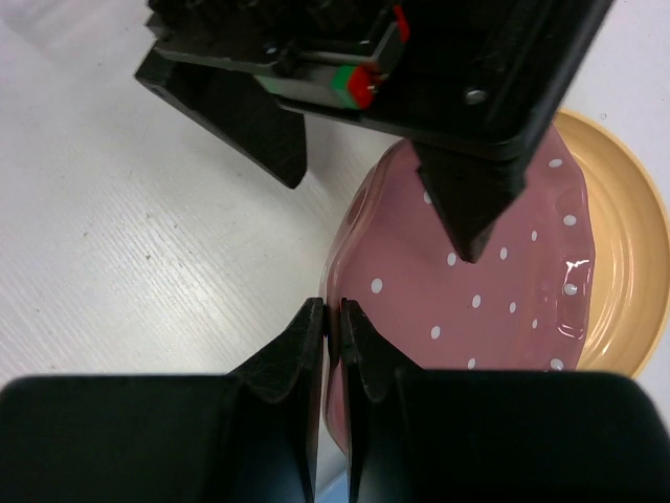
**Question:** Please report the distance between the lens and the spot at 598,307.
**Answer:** Its depth is about 25.9 centimeters.

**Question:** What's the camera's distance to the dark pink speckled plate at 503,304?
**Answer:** Its depth is about 22.0 centimeters.

